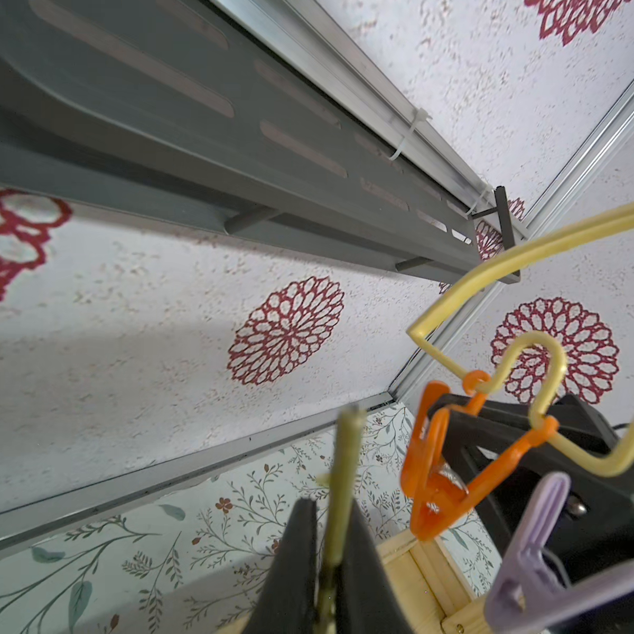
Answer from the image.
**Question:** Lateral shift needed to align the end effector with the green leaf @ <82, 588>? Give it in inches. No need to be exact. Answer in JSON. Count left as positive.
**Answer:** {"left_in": 8}

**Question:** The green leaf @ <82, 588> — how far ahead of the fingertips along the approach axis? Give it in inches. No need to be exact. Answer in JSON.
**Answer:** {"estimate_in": 4}

